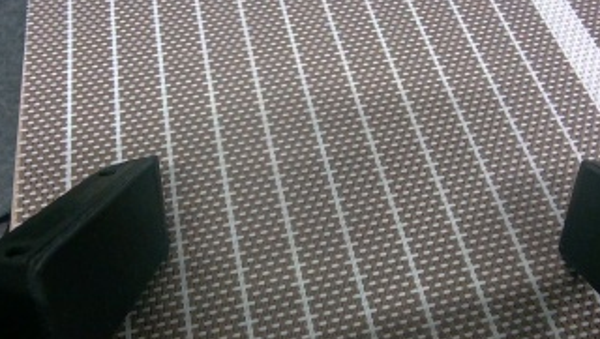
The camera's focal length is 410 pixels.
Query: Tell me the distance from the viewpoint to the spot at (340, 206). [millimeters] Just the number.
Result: 99
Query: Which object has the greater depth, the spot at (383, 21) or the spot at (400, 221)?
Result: spot at (383, 21)
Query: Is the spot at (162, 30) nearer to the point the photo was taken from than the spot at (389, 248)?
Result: Nope
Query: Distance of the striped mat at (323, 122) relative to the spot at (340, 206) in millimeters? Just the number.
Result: 24
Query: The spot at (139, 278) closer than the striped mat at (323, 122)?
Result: Yep
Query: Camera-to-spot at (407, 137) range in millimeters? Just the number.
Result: 105
